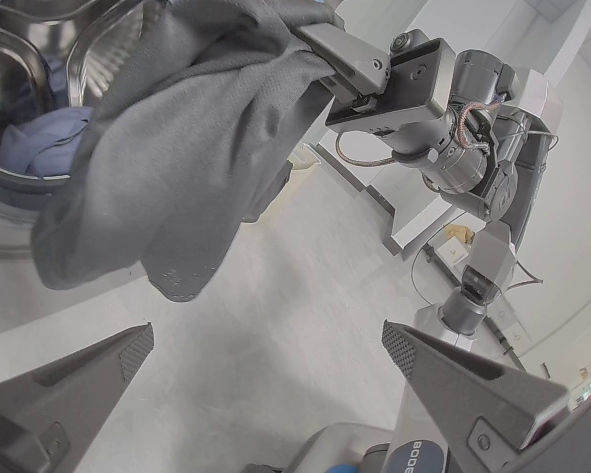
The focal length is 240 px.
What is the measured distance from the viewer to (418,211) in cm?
184.0

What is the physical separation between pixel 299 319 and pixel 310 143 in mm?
2027

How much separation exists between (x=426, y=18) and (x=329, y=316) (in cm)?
274.0

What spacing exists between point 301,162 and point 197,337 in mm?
816

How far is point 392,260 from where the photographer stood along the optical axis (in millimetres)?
1869

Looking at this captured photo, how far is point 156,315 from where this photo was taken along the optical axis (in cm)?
54.1

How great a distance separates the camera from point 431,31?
5.622 feet

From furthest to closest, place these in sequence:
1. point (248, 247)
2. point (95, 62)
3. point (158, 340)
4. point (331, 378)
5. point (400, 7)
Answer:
point (400, 7), point (248, 247), point (331, 378), point (158, 340), point (95, 62)

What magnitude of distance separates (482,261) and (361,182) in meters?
2.29

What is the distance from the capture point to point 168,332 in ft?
1.77

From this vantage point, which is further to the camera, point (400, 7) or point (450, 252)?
point (450, 252)

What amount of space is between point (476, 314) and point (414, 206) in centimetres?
180.2

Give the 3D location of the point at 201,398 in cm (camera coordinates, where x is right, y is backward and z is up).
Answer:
(-20.5, -49.2, -38.6)

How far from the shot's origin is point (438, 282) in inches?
91.62

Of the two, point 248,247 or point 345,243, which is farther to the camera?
point 345,243

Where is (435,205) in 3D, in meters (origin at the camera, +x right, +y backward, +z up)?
(1.053, -1.710, 0.207)

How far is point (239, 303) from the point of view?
743 mm

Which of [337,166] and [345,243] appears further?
[337,166]

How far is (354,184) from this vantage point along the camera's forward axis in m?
2.56

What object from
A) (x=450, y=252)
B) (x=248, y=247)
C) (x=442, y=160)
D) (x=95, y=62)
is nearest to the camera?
(x=442, y=160)

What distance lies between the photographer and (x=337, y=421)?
0.68m

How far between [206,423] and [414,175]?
2.75 m

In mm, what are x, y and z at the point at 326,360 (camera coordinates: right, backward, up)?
(115, -818, -433)
